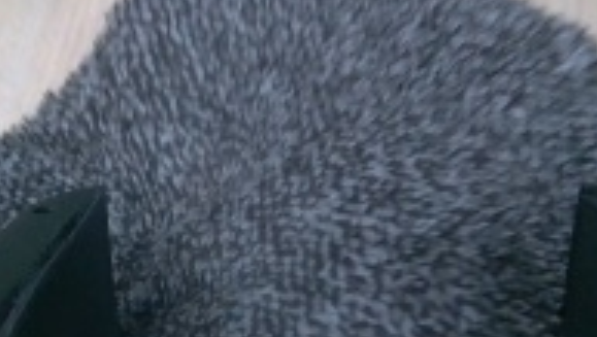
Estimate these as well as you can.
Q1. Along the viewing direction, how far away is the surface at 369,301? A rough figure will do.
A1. Along the camera's viewing axis, the surface at 369,301 is 11 cm out.

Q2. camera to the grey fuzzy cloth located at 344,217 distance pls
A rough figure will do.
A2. The grey fuzzy cloth located at 344,217 lies at roughly 12 cm from the camera.

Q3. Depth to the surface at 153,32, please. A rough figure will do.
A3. The surface at 153,32 has a depth from the camera of 14 cm.

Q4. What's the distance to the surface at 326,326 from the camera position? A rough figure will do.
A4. In this image, the depth of the surface at 326,326 is roughly 11 cm.

